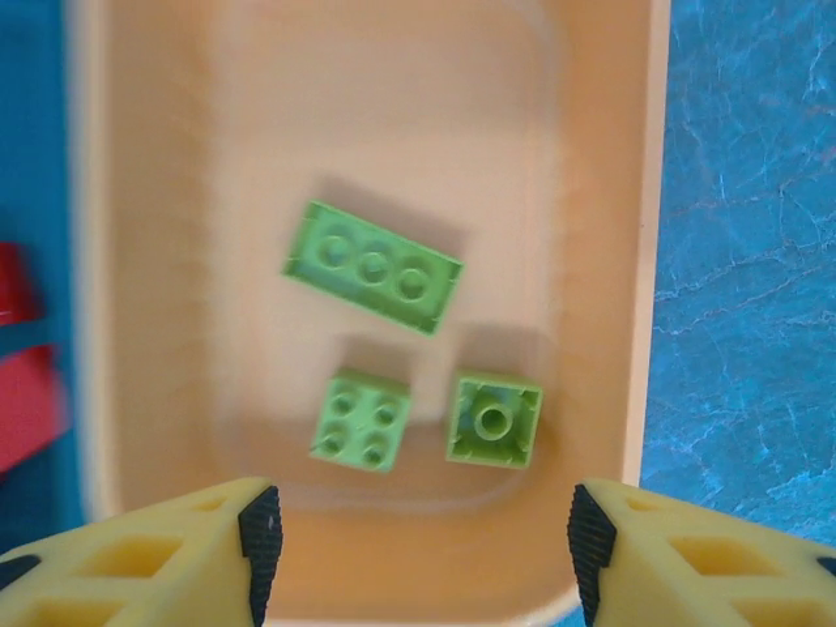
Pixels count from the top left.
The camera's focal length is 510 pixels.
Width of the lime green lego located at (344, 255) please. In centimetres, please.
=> 3.1 cm
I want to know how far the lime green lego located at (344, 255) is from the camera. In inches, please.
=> 7.7 in
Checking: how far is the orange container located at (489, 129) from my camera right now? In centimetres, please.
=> 20.3 cm
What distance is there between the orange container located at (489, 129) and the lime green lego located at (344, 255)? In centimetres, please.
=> 7.6 cm
